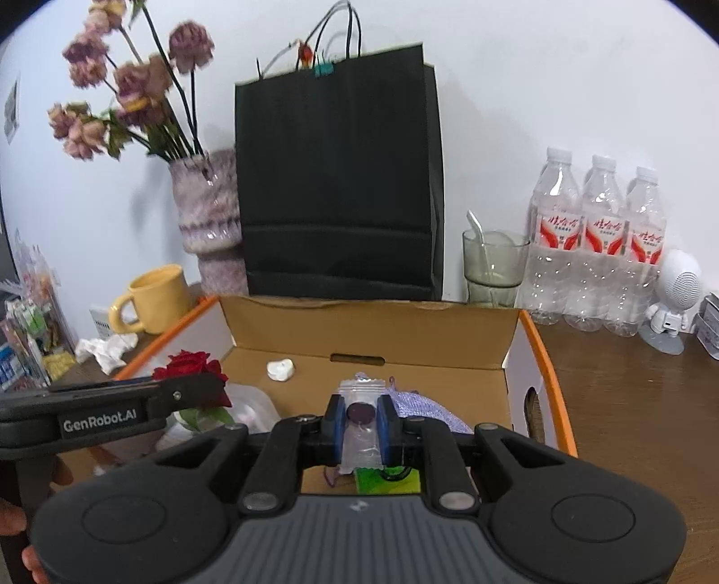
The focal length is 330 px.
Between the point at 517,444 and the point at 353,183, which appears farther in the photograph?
the point at 353,183

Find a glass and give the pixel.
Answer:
(492, 265)

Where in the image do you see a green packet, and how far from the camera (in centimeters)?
(387, 483), 17.3 centimeters

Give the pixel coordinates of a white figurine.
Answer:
(674, 292)

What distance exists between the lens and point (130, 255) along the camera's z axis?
0.719 metres

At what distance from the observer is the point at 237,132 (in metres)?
0.354

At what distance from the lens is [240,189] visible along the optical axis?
1.275 feet

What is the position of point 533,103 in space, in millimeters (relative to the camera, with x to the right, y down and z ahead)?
(215, -275, 309)

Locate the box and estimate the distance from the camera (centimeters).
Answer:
[373, 333], 33.2 centimeters

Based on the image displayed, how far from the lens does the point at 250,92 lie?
327mm

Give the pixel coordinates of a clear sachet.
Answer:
(362,411)

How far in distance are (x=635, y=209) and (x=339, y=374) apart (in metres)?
0.408

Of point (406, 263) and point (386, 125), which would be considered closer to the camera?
point (386, 125)

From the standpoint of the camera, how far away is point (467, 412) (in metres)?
0.275

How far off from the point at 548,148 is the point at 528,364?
0.858 ft

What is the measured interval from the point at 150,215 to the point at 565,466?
2.704ft

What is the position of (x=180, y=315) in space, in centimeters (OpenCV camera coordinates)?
(-27.1, -1.2, 45.2)

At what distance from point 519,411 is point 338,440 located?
0.206m

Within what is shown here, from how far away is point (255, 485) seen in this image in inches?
2.36

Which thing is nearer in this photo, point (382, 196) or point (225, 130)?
point (382, 196)

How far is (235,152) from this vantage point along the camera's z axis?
0.405m

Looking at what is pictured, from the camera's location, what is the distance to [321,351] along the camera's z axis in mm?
360
